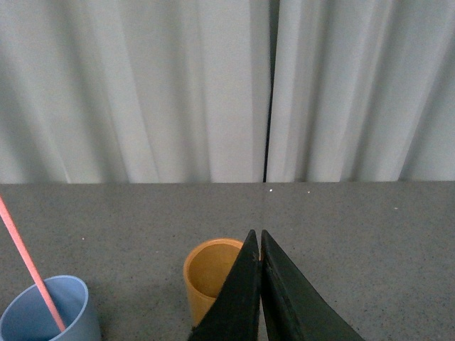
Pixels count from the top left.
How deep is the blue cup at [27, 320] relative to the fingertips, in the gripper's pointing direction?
Looks like 10.1 centimeters.

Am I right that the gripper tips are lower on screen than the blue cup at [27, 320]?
No.

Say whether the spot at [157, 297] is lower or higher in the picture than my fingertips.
The spot at [157, 297] is lower in the picture.

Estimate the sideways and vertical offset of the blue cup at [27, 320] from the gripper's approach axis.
Move 21.8 centimeters to the left and 20.9 centimeters down.

